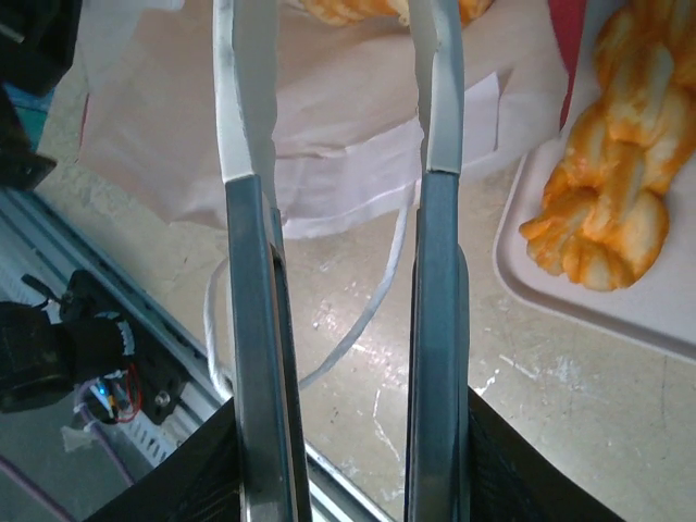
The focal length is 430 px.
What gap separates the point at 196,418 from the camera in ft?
1.38

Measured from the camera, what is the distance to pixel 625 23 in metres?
0.24

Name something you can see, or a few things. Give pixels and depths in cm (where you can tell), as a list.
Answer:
- pale tray (653, 317): 25.0 cm
- paper bag (325, 132)
- knotted roll (604, 163): 23.8 cm
- white cord handle (375, 305)

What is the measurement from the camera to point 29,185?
5.17 inches

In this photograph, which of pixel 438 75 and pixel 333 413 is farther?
pixel 333 413

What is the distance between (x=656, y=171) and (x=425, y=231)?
8.64 inches

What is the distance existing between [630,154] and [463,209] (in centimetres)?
10.2

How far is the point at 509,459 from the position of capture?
61 millimetres

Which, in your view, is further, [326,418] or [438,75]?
[326,418]

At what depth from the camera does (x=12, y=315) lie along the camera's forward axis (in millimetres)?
352

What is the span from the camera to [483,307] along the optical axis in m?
0.30

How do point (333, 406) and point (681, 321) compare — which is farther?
point (333, 406)

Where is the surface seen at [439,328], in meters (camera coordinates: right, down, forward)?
(0.016, 0.012, 0.076)

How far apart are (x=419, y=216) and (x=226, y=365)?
35.9cm

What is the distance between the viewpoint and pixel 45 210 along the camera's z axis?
527mm

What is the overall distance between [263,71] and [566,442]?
29.0 centimetres

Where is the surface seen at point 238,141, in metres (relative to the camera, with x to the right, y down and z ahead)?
(-0.021, -0.023, 0.083)

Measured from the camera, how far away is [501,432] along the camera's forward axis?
0.224 ft
